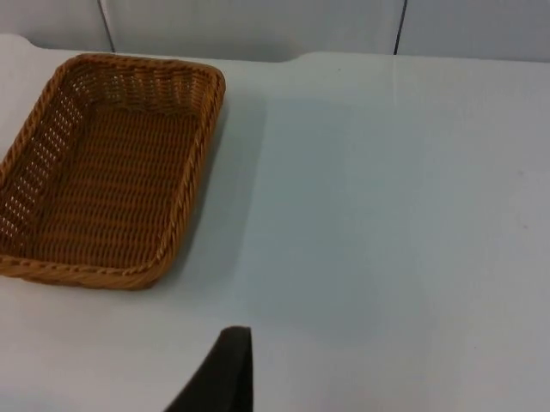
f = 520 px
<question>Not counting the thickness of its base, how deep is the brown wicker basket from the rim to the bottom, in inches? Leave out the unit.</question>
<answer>2.2</answer>
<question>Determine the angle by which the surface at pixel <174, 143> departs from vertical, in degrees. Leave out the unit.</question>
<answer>89</answer>
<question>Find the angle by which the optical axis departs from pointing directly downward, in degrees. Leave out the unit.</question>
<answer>37</answer>
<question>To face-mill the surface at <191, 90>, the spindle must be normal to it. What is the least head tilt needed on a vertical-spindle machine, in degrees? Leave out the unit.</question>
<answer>76</answer>
